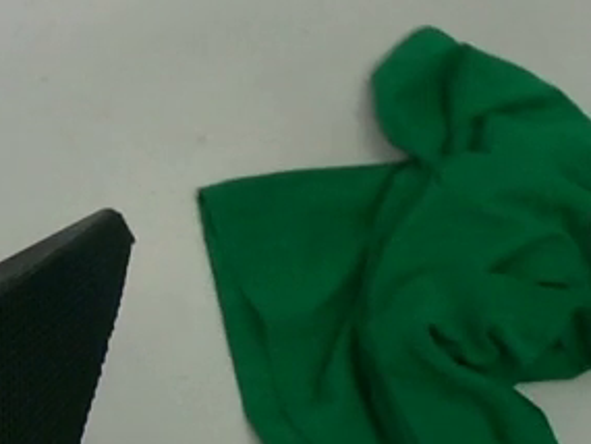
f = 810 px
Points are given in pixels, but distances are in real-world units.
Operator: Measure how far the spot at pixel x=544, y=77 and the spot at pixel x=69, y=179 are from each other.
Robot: approximately 0.328 m
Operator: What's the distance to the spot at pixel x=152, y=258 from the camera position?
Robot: approximately 0.481 m
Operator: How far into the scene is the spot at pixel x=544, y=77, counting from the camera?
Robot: approximately 0.564 m
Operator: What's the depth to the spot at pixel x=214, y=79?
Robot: approximately 0.514 m
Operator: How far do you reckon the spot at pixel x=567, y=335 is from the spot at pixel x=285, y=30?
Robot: approximately 0.264 m
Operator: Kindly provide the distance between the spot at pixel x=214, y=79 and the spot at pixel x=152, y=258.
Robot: approximately 0.118 m
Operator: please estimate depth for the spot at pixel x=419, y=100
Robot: approximately 0.494 m
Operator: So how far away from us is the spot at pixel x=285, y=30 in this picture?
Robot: approximately 0.532 m
